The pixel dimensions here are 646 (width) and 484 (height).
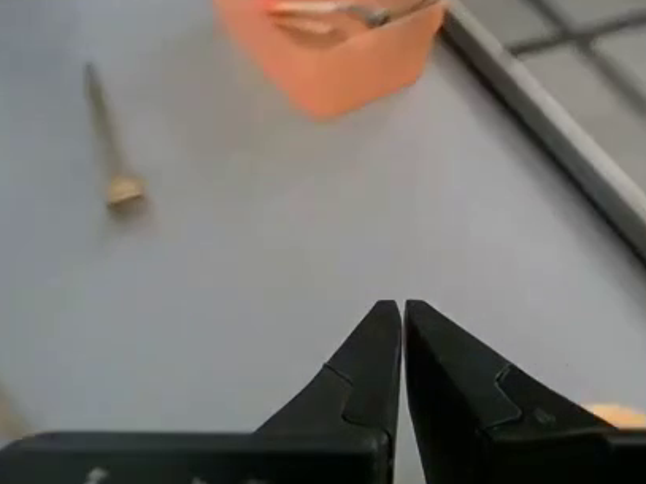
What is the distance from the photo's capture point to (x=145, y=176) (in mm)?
363

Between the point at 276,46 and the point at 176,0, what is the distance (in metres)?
0.163

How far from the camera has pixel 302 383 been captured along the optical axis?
0.912ft

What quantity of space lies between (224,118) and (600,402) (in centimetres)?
31.0

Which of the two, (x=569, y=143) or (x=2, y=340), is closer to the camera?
(x=2, y=340)

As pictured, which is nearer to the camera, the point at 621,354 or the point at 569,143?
the point at 621,354

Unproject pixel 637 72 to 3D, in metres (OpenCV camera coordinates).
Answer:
(1.061, -0.574, 1.650)

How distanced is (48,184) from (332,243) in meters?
0.200

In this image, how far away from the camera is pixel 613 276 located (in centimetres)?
30.0

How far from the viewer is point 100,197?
1.164ft

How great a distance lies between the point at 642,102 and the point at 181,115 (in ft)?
5.461

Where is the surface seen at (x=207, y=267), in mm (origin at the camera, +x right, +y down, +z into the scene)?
(-70, 15, 321)

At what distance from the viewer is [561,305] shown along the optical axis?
0.293 metres

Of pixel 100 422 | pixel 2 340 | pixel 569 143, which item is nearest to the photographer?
pixel 100 422

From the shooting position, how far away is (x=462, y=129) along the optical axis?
1.229ft

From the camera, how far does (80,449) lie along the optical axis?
3.5 centimetres

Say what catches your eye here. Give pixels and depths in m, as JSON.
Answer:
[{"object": "fork", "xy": [313, 8], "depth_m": 0.447}]

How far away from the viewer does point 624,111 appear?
1549 mm
